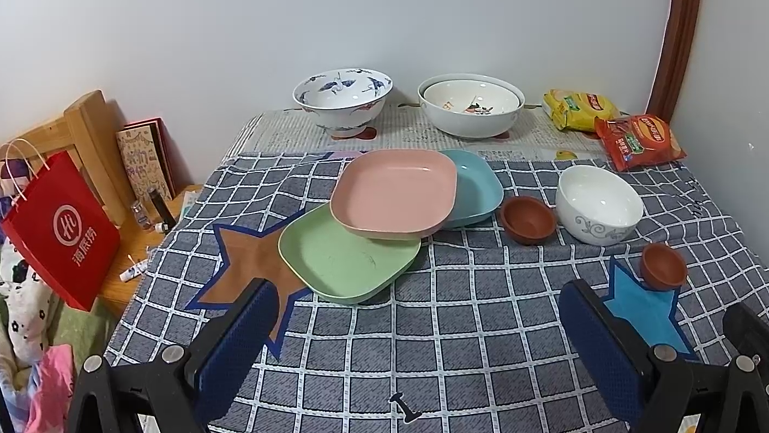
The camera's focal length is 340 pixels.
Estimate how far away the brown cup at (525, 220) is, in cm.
43.1
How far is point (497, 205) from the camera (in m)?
0.412
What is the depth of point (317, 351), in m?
0.282
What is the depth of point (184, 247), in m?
0.344
